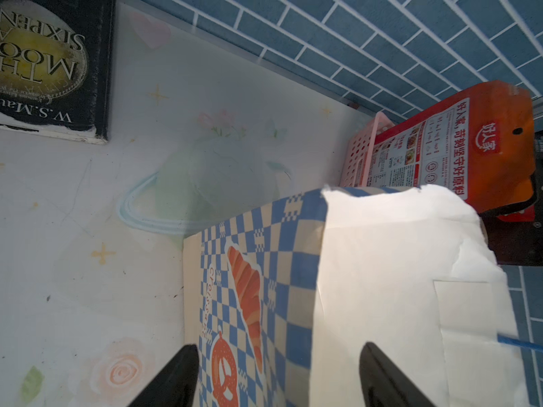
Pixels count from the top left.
Q1. distance from the spot at pixel (x=290, y=122) to the spot at pixel (x=92, y=64)? [m] Format: JSON
A1. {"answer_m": 0.298}

Q2. does the spot at pixel (x=290, y=122) sit closer to the lens than the spot at pixel (x=92, y=64) does
Format: JSON
A2. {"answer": false}

Q3. Measure how far the spot at pixel (x=517, y=276) and the spot at pixel (x=427, y=122) are from each other. [m] Format: JSON
A3. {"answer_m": 0.487}

Q4. What distance is there between the spot at pixel (x=332, y=46) and the spot at pixel (x=107, y=333)? [m] Format: JSON
A4. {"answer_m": 0.538}

